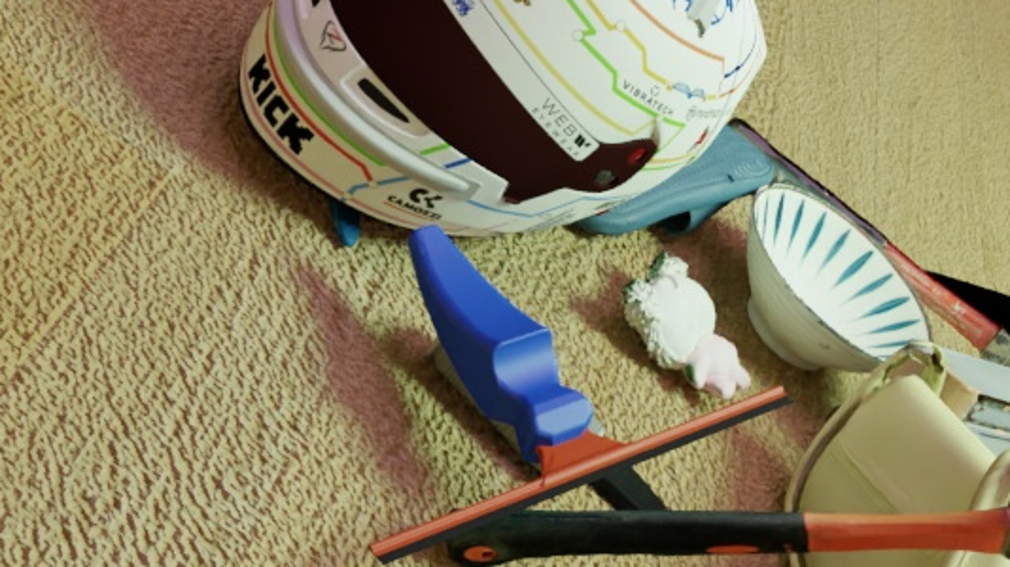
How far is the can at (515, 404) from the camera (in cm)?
97.3
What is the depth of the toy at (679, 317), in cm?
115.3
